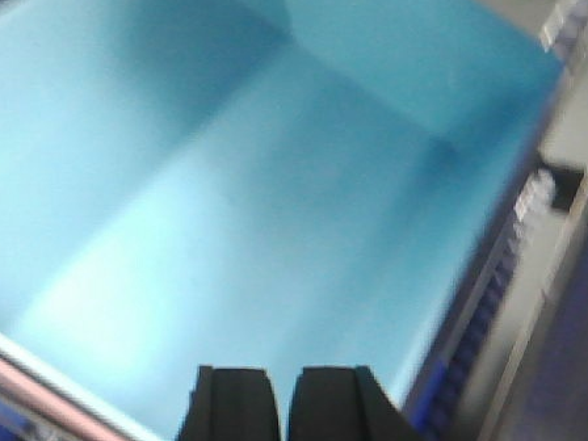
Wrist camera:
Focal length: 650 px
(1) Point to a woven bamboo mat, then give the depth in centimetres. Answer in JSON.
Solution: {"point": null, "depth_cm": null}
